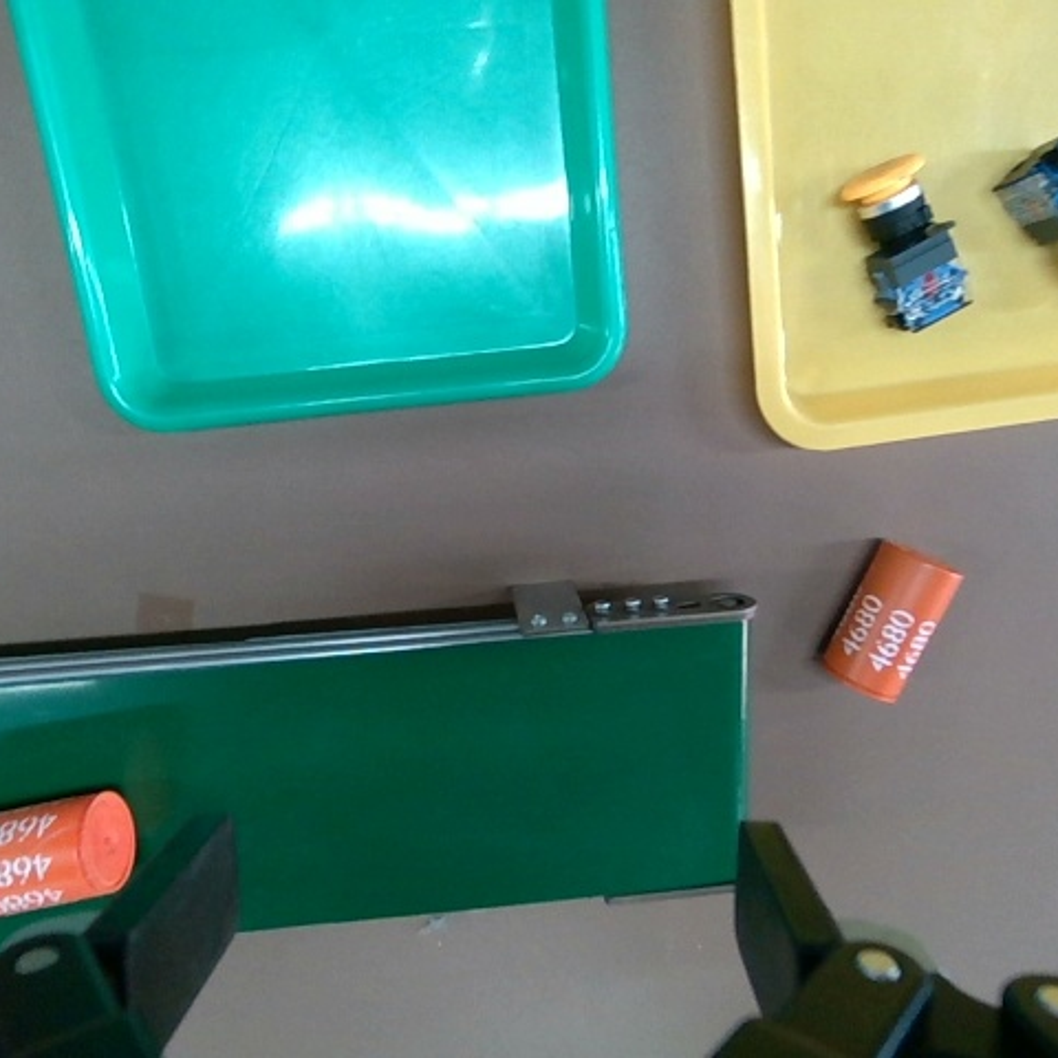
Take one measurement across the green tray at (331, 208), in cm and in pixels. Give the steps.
True size ≈ 25.0 cm
Opposite edges: (61, 217), (613, 181)
Size in pixels = √((613 - 61)² + (217 - 181)²) = 553 px
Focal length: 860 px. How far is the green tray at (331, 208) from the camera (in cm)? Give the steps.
Depth = focal length × true size / size in pixels = 860 × 25.0 / 553 = 38.9 cm
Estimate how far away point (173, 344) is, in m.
0.42
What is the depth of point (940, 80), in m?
0.41
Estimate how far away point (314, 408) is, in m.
0.41
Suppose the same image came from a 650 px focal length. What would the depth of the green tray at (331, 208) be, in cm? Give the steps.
Depth = focal length × true size / size in pixels = 650 × 25.0 / 553 = 29.4 cm
